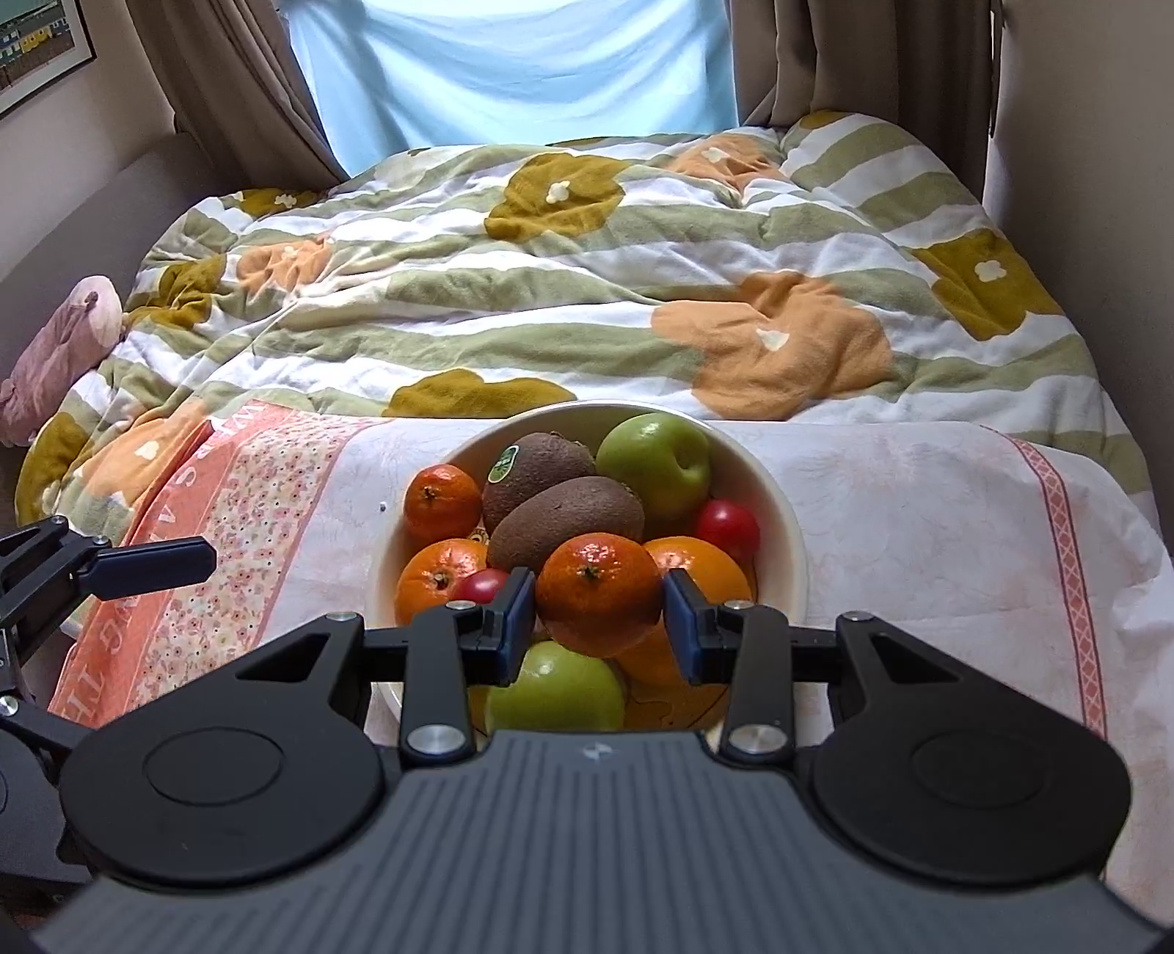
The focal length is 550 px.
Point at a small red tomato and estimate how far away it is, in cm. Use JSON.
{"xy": [727, 525], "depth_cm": 23.1}
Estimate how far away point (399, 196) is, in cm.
105.3
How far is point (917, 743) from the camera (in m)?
0.05
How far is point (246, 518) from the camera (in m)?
0.33
